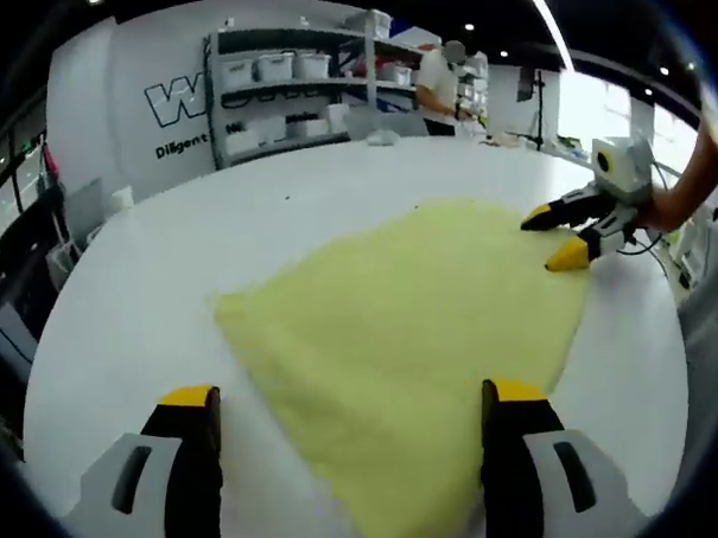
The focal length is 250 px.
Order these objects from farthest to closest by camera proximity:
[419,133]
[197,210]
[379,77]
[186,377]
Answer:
[379,77] > [419,133] > [197,210] > [186,377]

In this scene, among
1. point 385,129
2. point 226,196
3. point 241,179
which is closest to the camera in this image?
point 226,196

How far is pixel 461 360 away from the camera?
128 mm

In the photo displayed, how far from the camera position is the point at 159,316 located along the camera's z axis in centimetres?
16.6

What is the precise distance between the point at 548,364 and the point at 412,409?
0.09m

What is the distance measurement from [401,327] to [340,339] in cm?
3.8

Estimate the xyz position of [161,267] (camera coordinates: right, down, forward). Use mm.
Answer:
(-235, -3, 235)

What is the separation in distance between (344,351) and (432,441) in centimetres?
7.0

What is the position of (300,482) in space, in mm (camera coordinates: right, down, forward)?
(-25, 95, 79)

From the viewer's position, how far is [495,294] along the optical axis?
0.17 metres

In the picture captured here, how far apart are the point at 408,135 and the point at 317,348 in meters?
1.50

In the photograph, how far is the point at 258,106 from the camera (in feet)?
6.62

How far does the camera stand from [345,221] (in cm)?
29.2

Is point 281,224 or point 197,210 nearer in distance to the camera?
point 281,224

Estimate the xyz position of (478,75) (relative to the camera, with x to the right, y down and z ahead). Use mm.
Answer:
(2178, -3511, 3162)

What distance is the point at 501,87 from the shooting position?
3517 millimetres

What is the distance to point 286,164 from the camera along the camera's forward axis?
2.213 ft

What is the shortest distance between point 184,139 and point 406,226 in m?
2.49

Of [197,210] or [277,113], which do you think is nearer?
[197,210]

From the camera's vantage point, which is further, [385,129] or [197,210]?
[385,129]

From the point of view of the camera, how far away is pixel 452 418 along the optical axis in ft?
0.33

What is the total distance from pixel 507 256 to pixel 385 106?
3.53 m

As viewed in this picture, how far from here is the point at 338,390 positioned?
0.12 meters
